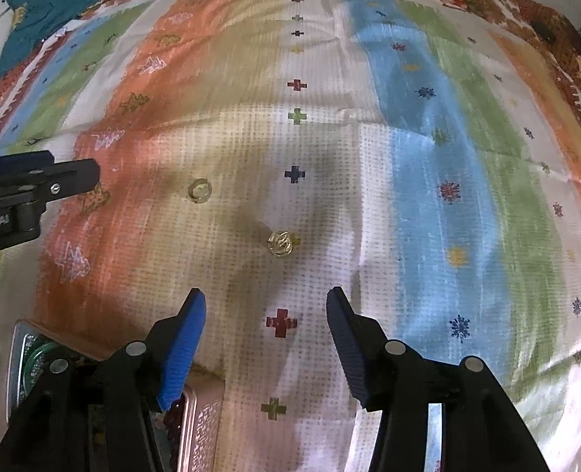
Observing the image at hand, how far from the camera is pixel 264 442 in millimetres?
142

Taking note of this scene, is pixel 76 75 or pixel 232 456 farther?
pixel 76 75

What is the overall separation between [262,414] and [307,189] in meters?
0.165

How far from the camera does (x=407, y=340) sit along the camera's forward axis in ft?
0.572

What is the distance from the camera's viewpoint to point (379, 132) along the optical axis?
223 mm

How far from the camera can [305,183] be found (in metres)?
0.216

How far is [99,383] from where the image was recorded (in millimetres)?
59

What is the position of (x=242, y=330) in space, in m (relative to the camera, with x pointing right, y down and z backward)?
(-0.031, 0.063, -0.177)

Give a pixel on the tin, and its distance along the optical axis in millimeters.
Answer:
[199, 426], 110 millimeters

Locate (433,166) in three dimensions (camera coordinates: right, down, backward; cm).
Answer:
(13.1, -6.2, -22.3)

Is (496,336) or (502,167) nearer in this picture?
(496,336)

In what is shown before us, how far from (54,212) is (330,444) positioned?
310 millimetres

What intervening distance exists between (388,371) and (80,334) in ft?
0.744

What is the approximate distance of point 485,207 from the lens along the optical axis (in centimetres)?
21.1

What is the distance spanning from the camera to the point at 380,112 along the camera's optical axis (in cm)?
23.9

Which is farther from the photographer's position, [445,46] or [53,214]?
[445,46]

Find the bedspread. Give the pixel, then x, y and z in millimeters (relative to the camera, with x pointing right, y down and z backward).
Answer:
(407,159), at (104, -66, -223)

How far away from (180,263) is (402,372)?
171 millimetres

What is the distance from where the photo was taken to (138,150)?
8.81 inches
